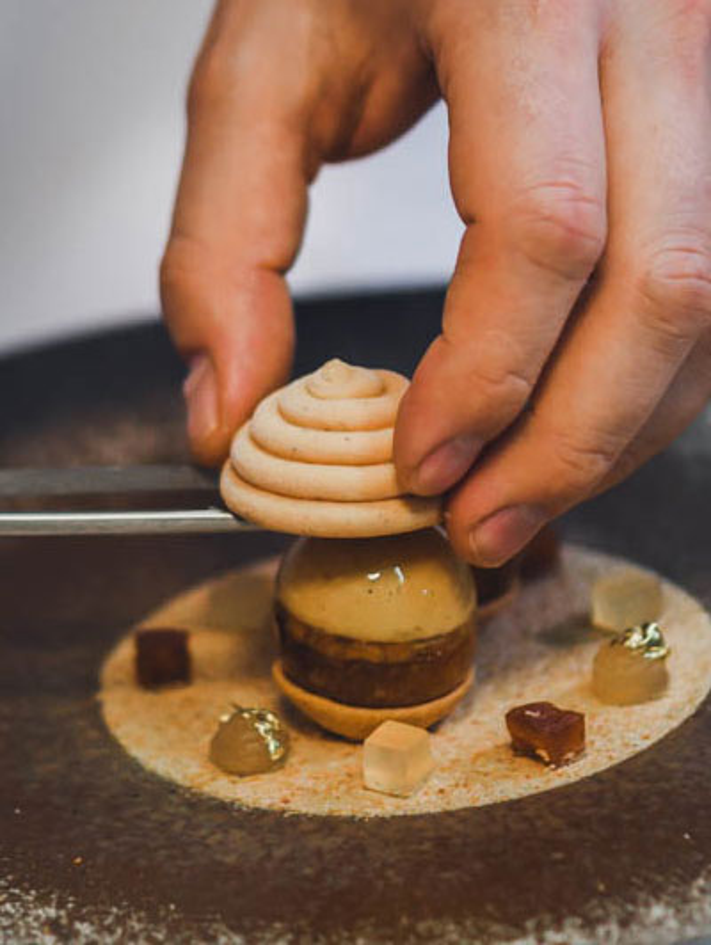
What's the depth to the brown caramel cube @ column 546, row 732? Round it.
=> 30 centimeters
how long is the thing, the glossy dome @ column 377, row 587
Round it.
=> 3 centimeters
Grasp planning: width of the white cube @ column 397, row 759? Round it.
=> 1 centimeter
Estimate the true distance between the piped cream swirl @ column 326, row 457 and the brown caramel cube @ column 546, row 732. Round it.
=> 5 centimeters
